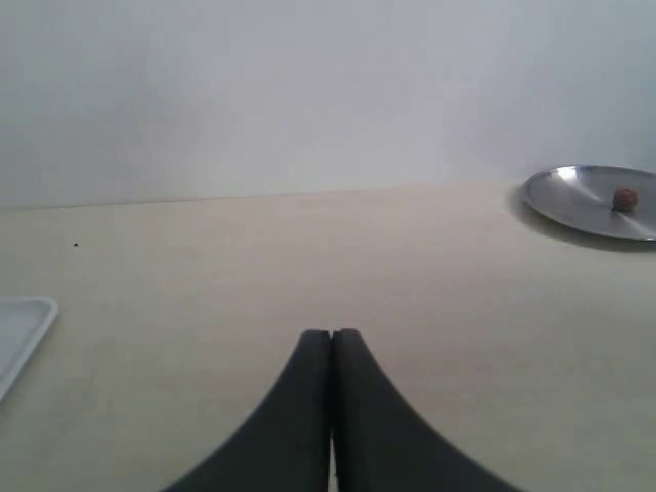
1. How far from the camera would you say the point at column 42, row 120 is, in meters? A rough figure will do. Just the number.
0.63
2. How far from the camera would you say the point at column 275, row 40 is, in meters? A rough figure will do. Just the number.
0.58
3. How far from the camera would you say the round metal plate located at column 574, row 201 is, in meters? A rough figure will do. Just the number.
0.60
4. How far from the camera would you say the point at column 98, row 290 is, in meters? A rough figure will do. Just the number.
0.50
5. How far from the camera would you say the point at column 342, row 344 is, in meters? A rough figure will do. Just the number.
0.11
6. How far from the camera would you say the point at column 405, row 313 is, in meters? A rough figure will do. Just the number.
0.44
